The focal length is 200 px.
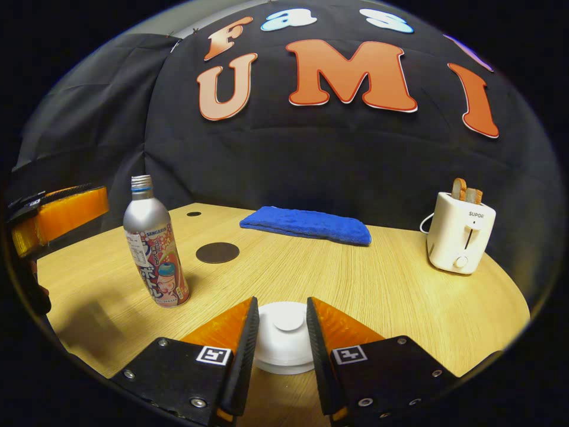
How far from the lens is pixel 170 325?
0.18 meters

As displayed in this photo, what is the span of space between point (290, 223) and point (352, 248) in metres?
0.19

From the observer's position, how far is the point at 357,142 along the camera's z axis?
48.7cm

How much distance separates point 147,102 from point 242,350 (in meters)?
1.21

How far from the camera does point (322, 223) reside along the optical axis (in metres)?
0.55

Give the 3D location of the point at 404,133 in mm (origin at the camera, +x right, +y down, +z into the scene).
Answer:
(334, -255, 407)

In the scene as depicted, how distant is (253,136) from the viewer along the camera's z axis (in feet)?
2.01

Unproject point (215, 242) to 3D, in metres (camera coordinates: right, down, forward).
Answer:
(-0.178, 0.084, 0.462)

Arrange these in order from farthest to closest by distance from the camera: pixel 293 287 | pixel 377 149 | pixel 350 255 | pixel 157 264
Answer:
pixel 377 149
pixel 350 255
pixel 293 287
pixel 157 264

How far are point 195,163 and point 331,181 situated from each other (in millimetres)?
605

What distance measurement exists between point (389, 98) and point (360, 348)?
59.9 cm

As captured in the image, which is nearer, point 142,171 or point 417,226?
point 417,226

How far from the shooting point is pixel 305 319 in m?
0.13

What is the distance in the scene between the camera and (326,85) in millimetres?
446

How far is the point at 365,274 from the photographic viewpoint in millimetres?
330

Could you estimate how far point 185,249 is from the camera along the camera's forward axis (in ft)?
1.35

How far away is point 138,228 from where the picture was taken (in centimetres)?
16.6

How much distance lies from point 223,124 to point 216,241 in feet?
1.68

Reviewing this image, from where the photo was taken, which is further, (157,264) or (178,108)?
(178,108)

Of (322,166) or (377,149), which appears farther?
(322,166)

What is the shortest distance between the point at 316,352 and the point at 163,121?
1.11 metres

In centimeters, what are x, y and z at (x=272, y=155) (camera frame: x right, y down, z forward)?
(-4.0, -22.4, 61.5)

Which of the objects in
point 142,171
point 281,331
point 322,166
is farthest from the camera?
point 142,171
